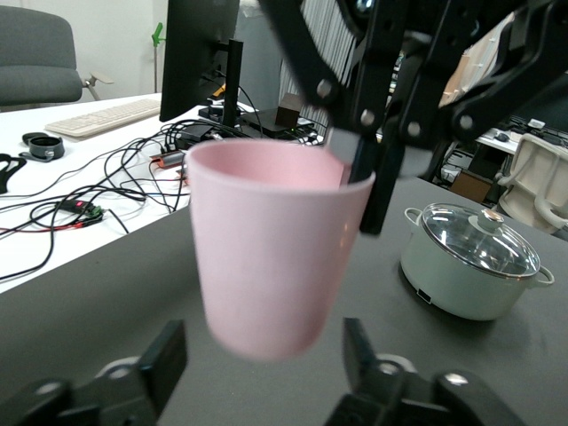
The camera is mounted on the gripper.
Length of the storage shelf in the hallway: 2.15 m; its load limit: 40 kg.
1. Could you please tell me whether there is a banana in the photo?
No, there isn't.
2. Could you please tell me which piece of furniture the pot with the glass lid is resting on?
The pot is resting on the dark grey table.
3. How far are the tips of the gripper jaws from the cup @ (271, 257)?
5.5 centimeters.
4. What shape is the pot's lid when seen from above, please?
The pot's lid is round.
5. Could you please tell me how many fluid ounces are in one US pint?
There are 16 US fluid ounces in one US pint.
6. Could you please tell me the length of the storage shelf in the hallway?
The storage shelf in the hallway is 2.15 m long.
